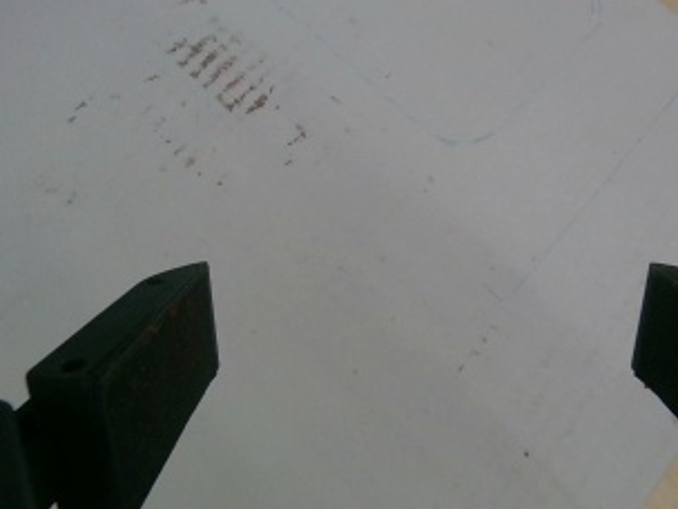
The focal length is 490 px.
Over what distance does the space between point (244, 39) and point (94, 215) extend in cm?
14.4

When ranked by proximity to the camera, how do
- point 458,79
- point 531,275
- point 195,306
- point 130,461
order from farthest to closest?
point 458,79 → point 531,275 → point 195,306 → point 130,461

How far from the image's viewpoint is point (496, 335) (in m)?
0.27

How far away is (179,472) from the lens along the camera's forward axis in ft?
0.81

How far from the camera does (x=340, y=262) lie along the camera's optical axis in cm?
27.7

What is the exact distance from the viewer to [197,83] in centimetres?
30.9

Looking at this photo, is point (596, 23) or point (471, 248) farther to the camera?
point (596, 23)

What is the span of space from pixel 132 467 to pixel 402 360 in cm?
20.4

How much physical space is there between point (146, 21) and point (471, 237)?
249 millimetres

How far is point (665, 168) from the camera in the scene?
0.30m

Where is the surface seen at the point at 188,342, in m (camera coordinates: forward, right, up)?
(0.087, -0.026, -0.015)

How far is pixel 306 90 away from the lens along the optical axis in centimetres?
30.8

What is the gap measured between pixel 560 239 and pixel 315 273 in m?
0.15

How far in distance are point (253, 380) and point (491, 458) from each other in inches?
5.19

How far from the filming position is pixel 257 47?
31.7 cm

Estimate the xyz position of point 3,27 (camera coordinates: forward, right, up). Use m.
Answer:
(0.319, -0.208, 0.141)

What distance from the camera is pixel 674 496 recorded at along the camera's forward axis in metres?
0.25

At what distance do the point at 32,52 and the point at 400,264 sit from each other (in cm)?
26.2

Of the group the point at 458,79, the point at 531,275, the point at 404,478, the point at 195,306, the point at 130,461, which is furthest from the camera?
the point at 458,79

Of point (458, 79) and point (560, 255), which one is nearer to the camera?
point (560, 255)

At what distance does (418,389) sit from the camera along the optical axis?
0.26m

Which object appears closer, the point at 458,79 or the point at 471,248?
the point at 471,248

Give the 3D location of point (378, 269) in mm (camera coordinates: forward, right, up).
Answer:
(275, 23, -8)
